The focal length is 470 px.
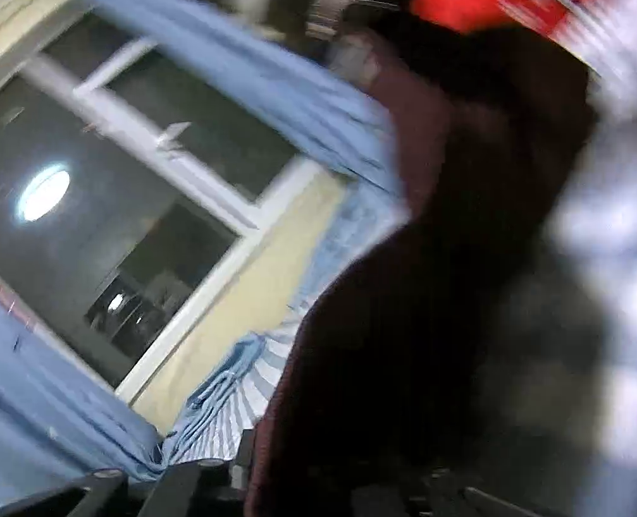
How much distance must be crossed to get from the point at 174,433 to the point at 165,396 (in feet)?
0.601

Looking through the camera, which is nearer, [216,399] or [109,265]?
[216,399]

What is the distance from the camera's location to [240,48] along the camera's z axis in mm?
1603

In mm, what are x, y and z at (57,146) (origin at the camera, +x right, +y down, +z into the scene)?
(-1099, -518, 1751)

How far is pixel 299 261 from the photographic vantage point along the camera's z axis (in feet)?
5.632

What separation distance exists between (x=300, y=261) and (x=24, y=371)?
1.039 m

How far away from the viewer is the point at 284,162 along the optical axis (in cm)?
188.2

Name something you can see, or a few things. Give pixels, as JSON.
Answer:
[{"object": "maroon shirt", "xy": [393, 332]}]

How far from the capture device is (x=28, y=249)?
1645mm

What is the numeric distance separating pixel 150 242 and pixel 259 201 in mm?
459

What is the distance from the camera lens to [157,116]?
5.994ft

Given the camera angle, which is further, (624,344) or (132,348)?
(132,348)

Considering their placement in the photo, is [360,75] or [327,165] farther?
[327,165]

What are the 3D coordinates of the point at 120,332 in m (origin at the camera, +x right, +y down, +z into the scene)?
(-0.749, 0.269, 1.645)

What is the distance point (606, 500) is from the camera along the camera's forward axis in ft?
0.359

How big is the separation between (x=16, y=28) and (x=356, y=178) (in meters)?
1.690

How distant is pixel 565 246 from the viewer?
234 millimetres

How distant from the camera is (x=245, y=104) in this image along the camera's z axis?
5.474 ft
